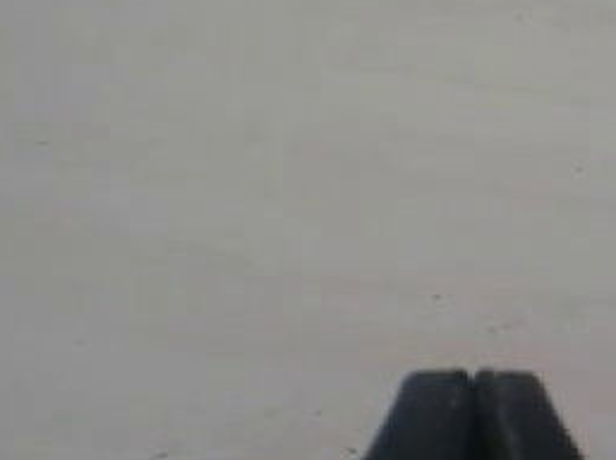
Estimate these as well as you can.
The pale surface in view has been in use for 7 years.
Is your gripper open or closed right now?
My gripper is closed, with its two dark fingers together.
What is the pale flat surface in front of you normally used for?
It is normally used for resting things on while working.
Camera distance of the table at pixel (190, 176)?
0.437 metres.
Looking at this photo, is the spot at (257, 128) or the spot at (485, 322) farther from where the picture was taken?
The spot at (257, 128).
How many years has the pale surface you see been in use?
It has been in use for 7 years.
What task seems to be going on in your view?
No clear task visible
